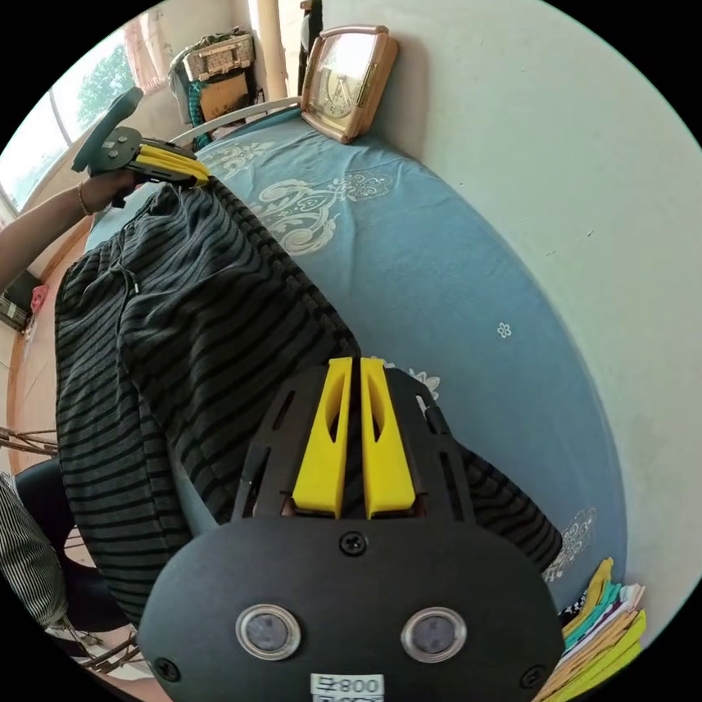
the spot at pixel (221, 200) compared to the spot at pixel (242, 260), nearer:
The spot at pixel (242, 260)
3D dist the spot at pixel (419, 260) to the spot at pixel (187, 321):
34.5 cm
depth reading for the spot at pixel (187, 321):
26.0 cm
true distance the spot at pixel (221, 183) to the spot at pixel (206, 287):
29.4 cm
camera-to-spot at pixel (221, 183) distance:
36.7 cm
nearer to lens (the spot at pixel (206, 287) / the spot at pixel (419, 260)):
The spot at pixel (206, 287)
